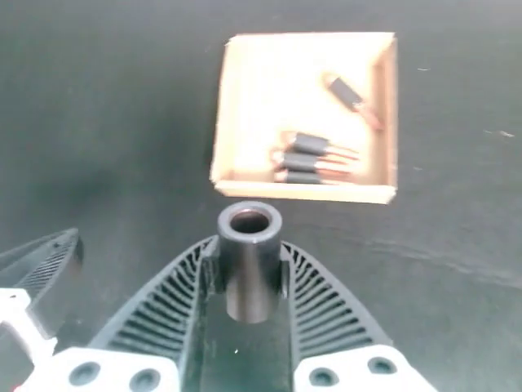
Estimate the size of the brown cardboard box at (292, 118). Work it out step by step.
Actual size ≈ 16.1 cm
Opposite edges: (217, 118), (396, 118)
Size in pixels = 396 - 217 = 179 px
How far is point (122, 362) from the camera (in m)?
0.075
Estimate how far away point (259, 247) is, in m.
0.116
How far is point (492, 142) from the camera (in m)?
0.339
